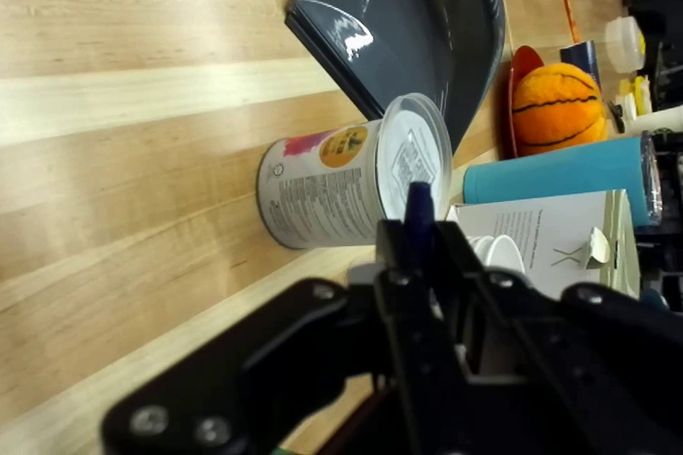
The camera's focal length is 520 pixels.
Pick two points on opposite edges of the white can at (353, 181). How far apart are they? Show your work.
Physical size ≈ 12.4 cm
Opposite edges: (261, 215), (450, 146)
Apparent size = sqrt((450 - 261)^2 + (215 - 146)^2) = 201 px
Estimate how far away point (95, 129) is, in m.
0.243
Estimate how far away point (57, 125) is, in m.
0.229
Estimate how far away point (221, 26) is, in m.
0.310
